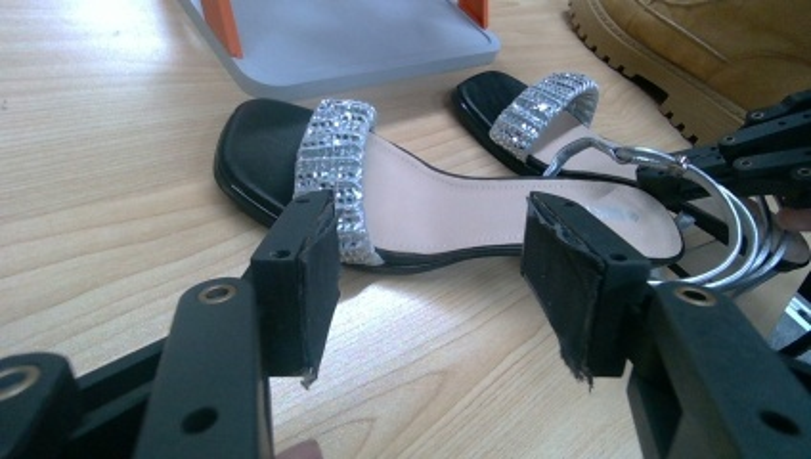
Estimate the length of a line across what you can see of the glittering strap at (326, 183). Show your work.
Real size: about 2.9 cm
Opposite edges: (294, 185), (359, 182)
Size in pixels = sqrt((359 - 294)^2 + (185 - 182)^2) = 65 px
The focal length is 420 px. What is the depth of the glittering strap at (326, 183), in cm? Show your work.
Depth = focal length * real size / size in pixels = 420 * 2.9 / 65 = 18.7 cm
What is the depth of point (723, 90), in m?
0.380
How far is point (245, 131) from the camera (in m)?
0.207
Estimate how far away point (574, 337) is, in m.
0.088
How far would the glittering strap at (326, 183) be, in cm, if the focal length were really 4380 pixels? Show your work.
Depth = focal length * real size / size in pixels = 4380 * 2.9 / 65 = 195.4 cm
